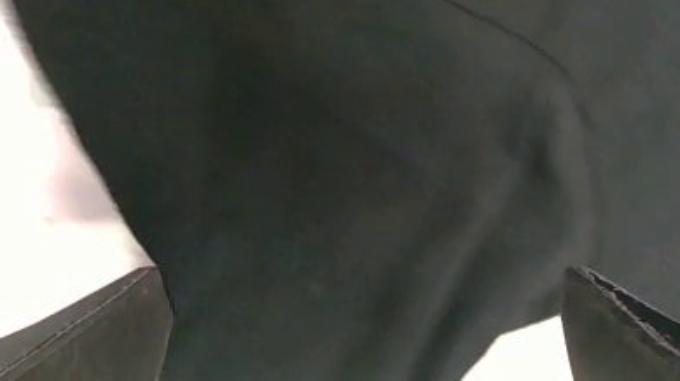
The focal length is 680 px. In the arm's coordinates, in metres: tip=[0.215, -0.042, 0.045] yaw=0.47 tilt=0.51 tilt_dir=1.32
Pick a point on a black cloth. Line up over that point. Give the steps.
Black cloth: pixel (340, 268)
Spot straight below the gripper: (318, 199)
Offset right in the picture ≈ 0.005 m
Offset up in the picture ≈ -0.021 m
Picture right, in the arm's axes = (cos(yaw), sin(yaw)) = (cos(0.47), sin(0.47)) = (0.892, 0.453)
Picture up, in the arm's axes = (-sin(yaw), cos(yaw)) = (-0.453, 0.892)
Move = offset right · picture right + offset up · picture up = 0.005 · (0.892, 0.453) + (-0.021) · (-0.453, 0.892) = (0.014, -0.016) m
Target = tip + move = (0.215, -0.042) + (0.014, -0.016) = (0.229, -0.058) m
Length of the move = √(0.014² + (-0.016)²) = 0.021 m
Lined up to begin with (within 0.02 m)? 0.021 ≥ 0.02, so no
